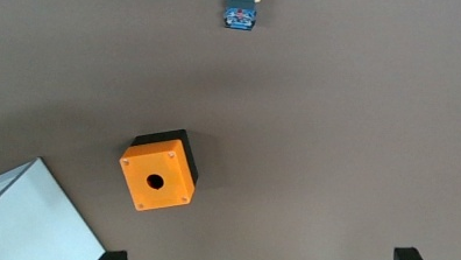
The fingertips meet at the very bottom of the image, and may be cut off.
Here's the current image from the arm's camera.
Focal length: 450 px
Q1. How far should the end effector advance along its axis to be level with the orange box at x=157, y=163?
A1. 39.0cm

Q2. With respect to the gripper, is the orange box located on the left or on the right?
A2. left

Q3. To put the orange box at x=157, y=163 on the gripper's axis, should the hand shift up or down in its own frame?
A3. down

